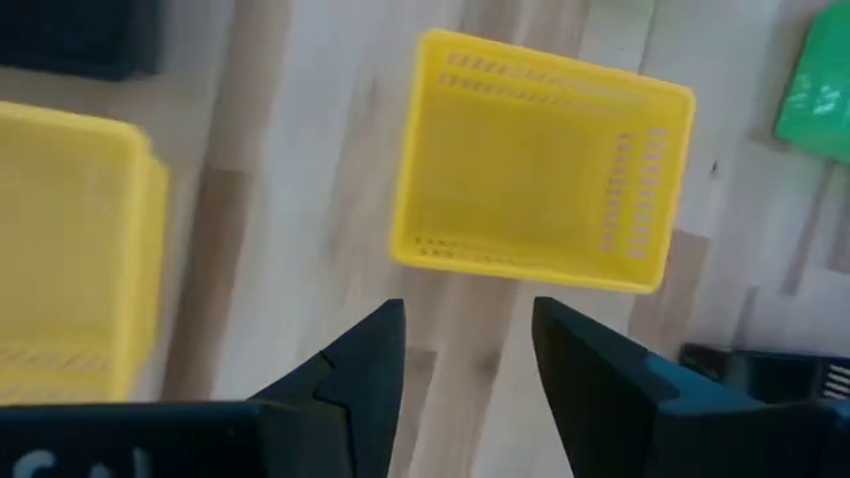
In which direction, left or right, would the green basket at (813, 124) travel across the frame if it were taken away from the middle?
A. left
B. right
B
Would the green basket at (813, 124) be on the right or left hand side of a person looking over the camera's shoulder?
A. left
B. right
B
